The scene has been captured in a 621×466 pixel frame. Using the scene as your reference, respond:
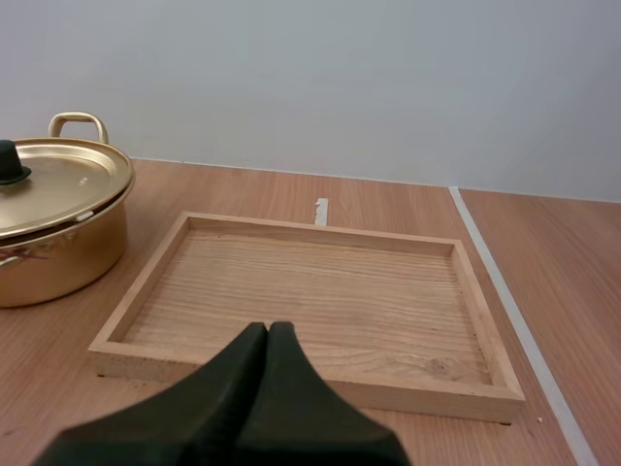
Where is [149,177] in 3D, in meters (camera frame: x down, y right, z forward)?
(-0.072, -0.197, 0.452)

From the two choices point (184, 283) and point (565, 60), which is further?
point (565, 60)

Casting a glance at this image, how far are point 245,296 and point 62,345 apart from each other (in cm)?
12.7

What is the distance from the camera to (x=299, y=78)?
1.368 ft

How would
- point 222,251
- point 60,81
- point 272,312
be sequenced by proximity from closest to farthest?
point 272,312 → point 222,251 → point 60,81

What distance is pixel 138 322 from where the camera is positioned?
0.859 feet

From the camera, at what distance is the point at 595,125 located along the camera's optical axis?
0.423m

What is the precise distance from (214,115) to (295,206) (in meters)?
0.152

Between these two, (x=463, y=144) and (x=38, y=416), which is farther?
(x=463, y=144)

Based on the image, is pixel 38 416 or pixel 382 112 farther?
pixel 382 112

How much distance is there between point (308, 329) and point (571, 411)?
0.579 feet

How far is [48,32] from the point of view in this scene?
0.409 m

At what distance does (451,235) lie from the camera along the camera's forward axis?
393mm

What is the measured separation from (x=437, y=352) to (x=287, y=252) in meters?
0.148

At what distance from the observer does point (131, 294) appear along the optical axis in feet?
0.862

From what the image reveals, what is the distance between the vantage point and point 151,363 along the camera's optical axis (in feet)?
0.737

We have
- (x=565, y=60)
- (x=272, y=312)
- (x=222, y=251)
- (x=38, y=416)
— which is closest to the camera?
(x=38, y=416)

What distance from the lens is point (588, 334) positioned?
0.956 feet

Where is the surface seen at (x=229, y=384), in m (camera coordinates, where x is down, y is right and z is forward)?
(0.029, -0.016, 0.072)

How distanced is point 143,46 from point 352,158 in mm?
268

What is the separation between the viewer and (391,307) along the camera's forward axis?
0.291 meters

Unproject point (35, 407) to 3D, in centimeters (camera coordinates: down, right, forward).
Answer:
(9.9, -16.1, 21.7)

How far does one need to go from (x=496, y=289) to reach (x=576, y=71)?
0.848ft
